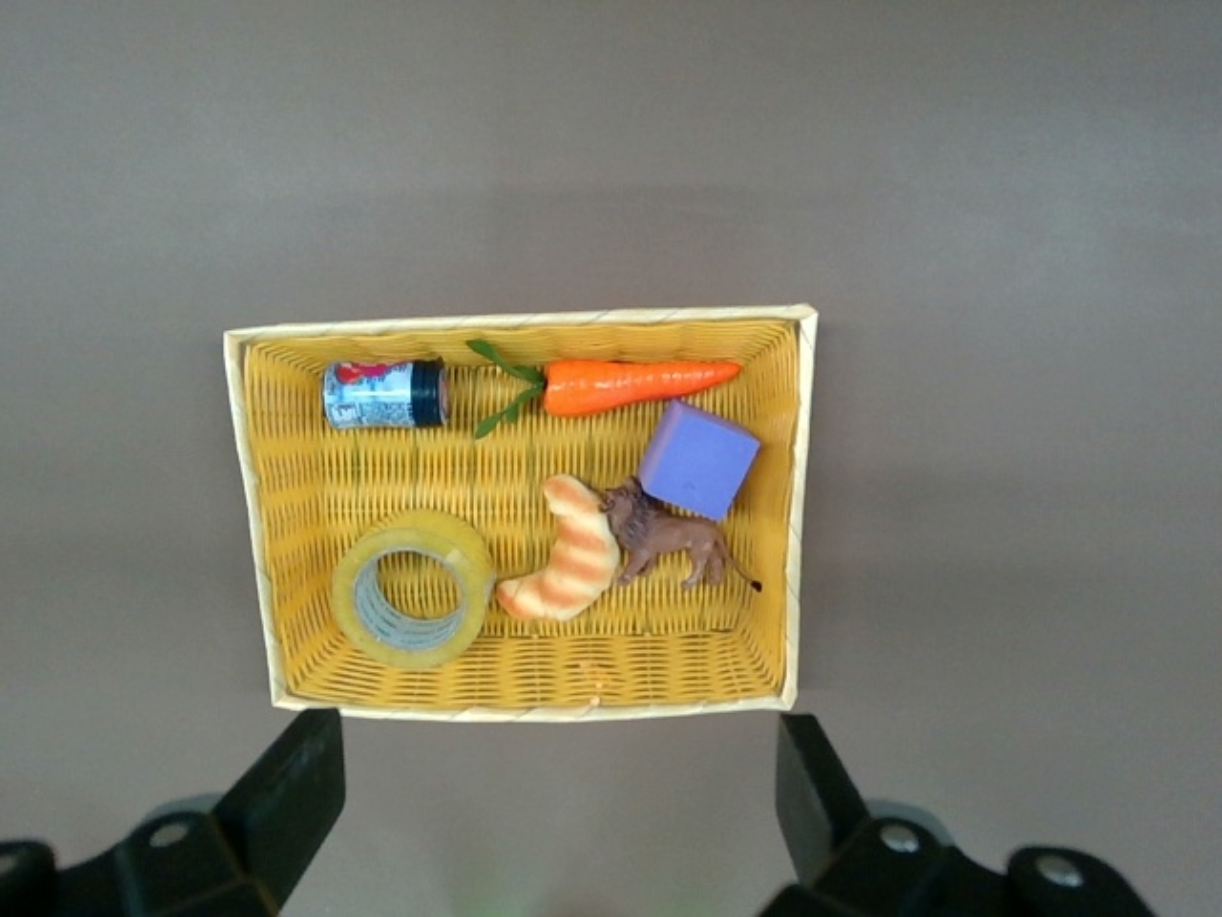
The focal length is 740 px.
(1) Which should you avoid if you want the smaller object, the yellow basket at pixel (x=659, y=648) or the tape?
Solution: the yellow basket
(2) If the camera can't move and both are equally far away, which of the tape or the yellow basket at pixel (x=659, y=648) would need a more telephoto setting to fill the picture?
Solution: the tape
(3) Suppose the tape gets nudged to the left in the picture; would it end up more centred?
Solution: no
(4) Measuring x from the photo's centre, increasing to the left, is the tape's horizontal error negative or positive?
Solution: positive
